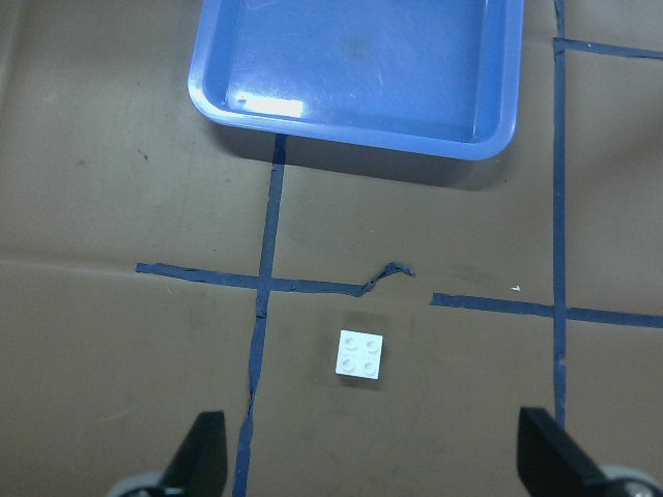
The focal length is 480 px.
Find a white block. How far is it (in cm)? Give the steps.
Pixel: (359, 349)
Endpoints: (356, 376), (362, 332)
Size in pixels = sqrt((362 - 356)**2 + (376 - 332)**2) = 44 px
Physical size ~ 3.2 cm
Distance from the camera = focal length * physical size / size in pixels = 480 * 3.2 / 44 = 34.9 cm
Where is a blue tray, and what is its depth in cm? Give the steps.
Pixel: (401, 75)
Endpoints: (189, 79), (518, 79)
Size in pixels = 518 - 189 = 329 px
Physical size ~ 26.6 cm
Distance from the camera = focal length * physical size / size in pixels = 480 * 26.6 / 329 = 38.8 cm
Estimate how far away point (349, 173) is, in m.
0.401
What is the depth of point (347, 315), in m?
0.380
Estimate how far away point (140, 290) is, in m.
0.377
